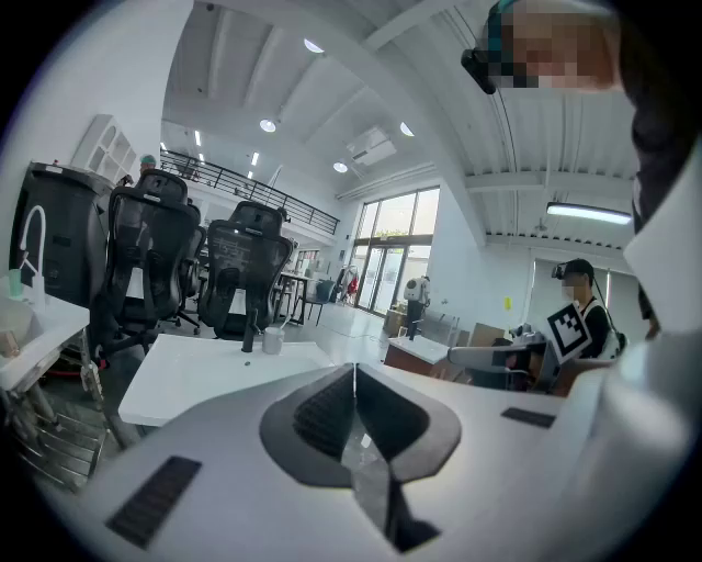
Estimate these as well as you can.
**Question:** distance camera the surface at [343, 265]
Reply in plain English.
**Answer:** The camera is 6.03 metres from the surface at [343, 265].

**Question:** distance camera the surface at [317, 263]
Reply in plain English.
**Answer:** The camera is 6.79 metres from the surface at [317, 263].

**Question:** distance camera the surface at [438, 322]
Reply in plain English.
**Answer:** The camera is 3.18 metres from the surface at [438, 322].

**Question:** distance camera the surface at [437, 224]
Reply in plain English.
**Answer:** The camera is 3.86 metres from the surface at [437, 224].

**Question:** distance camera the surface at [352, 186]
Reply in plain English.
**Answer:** The camera is 6.27 metres from the surface at [352, 186].

